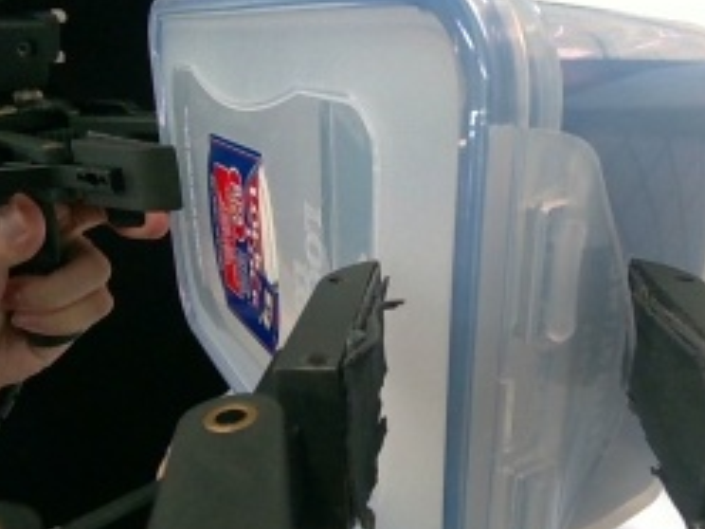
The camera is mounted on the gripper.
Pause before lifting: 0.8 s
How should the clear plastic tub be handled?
Grip it firmly but gently by its rim, without prying on the side latch or squeezing hard enough to bend the plastic.
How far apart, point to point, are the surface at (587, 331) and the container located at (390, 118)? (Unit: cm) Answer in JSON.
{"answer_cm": 4.9}
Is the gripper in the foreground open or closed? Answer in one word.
Open
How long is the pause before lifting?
0.8 seconds
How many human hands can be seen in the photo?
One human hand can be seen, at the left edge.
